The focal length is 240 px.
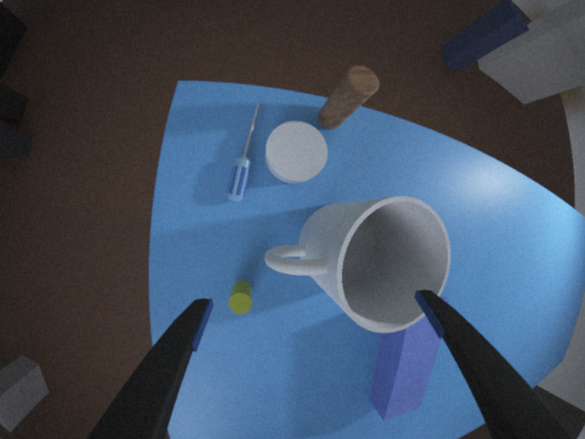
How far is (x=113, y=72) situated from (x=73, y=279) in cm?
124.6

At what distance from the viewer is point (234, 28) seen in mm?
1107

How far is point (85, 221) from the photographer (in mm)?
1001

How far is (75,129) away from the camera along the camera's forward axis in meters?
0.965

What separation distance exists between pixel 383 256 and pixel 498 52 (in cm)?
237.7

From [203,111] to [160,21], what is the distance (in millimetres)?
1583

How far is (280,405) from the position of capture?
0.801ft

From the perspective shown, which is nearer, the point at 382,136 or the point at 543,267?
the point at 382,136

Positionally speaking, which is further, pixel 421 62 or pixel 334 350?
pixel 421 62

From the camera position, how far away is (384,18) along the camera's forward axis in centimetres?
126.5

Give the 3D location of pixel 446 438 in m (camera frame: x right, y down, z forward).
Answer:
(0.351, 0.496, 0.311)

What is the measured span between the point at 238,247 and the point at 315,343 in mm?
138

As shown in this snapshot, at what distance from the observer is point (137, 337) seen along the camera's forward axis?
1061 millimetres

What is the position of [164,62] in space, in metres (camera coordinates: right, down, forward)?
(-0.721, -0.891, 1.050)

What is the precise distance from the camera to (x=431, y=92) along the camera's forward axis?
1326 mm

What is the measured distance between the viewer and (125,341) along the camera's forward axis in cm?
104.7

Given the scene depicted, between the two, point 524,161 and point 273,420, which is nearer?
point 273,420
